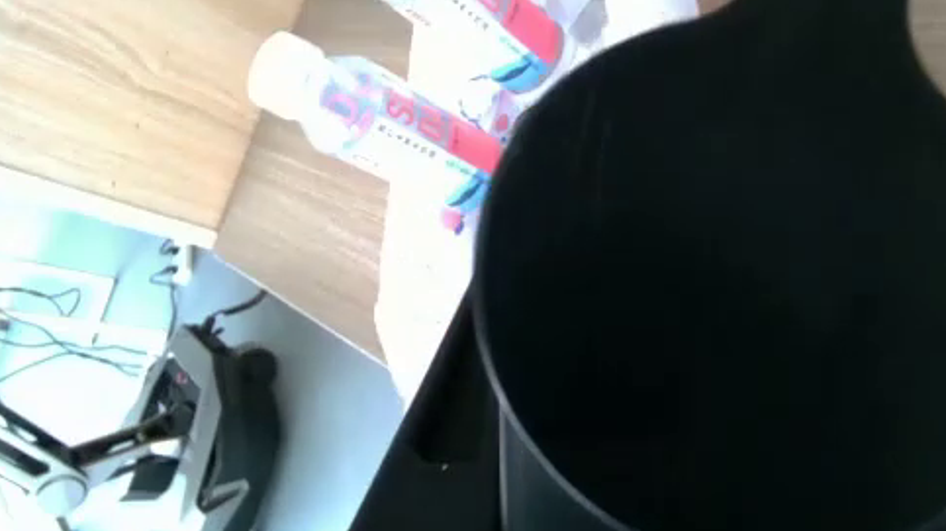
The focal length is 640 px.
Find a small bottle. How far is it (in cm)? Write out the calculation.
Position in the image: (371, 124)
Edge pixels: (349, 161), (398, 79)
Size in pixels = sqrt((398 - 349)^2 + (161 - 79)^2) = 96 px
True size ≈ 5.3 cm
Depth = focal length * true size / size in pixels = 640 * 5.3 / 96 = 35.3 cm
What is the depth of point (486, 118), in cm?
48.6
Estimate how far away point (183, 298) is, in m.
2.060
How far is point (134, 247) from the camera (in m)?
2.344
